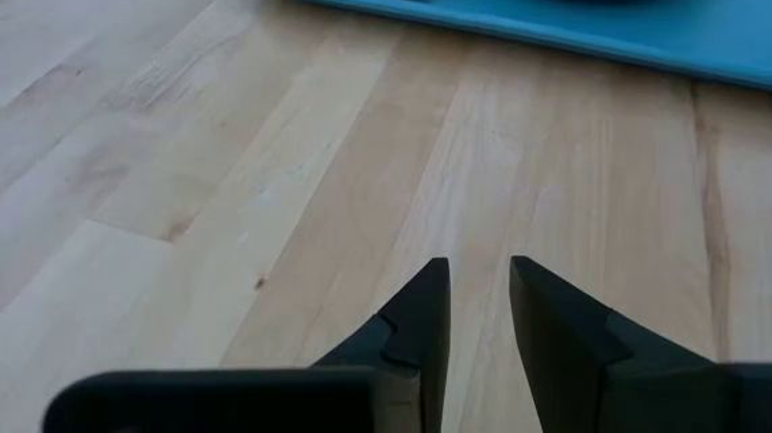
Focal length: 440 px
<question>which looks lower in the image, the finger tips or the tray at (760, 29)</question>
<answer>The finger tips.</answer>
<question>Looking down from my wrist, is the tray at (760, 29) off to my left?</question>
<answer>No.</answer>
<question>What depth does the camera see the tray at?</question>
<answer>12.1 inches.</answer>
